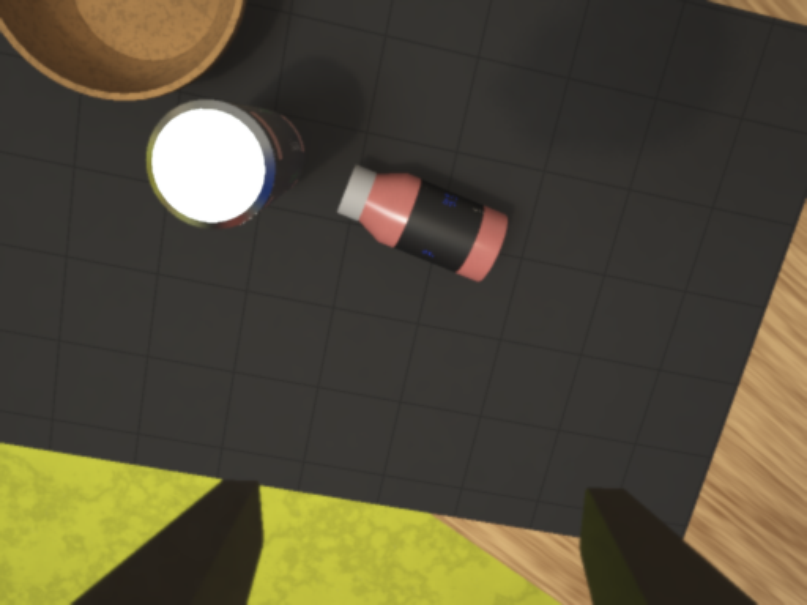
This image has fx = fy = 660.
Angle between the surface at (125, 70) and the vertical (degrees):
34°
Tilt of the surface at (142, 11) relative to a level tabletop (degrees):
0°
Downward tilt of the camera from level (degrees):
75°
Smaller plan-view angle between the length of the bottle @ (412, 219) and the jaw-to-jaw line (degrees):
22°
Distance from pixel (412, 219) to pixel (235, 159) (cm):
12.5cm
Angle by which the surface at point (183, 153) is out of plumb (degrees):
90°
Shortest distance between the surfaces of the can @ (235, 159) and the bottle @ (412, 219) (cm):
2.8cm
